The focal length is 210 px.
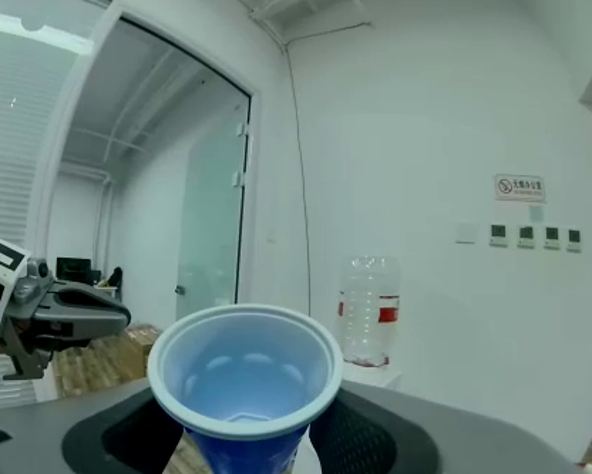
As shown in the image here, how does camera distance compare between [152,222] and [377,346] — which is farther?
[152,222]

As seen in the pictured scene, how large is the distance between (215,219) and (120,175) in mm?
3530

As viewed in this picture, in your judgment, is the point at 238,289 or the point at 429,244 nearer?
the point at 429,244

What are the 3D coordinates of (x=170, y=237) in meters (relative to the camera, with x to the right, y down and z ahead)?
(-1.332, -0.033, 2.046)

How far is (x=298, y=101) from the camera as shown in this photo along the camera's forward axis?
1.420 meters

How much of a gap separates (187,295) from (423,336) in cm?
156.7

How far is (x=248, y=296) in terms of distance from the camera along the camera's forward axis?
1.123 meters

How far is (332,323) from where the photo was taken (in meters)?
1.093

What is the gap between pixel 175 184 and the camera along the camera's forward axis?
2126 mm

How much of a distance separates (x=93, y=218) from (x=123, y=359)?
9.151 feet

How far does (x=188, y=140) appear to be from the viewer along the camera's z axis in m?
2.128

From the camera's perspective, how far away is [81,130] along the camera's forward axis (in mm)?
2122

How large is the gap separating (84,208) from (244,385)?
15.021ft

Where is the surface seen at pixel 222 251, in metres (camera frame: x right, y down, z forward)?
(-0.431, 0.079, 1.223)

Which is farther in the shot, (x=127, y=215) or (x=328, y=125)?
(x=127, y=215)

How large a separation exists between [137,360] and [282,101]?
8.454ft

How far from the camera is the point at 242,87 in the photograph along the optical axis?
3.944 ft

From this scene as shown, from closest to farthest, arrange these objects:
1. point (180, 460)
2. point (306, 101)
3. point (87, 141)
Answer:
point (180, 460), point (306, 101), point (87, 141)

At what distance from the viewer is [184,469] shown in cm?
68.8

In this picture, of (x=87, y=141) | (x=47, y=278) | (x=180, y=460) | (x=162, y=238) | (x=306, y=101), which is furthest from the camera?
(x=87, y=141)

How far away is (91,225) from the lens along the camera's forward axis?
2.825m

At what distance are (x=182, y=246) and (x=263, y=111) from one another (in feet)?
3.962

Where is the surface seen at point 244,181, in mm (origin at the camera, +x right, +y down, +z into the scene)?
(-282, -318, 1185)
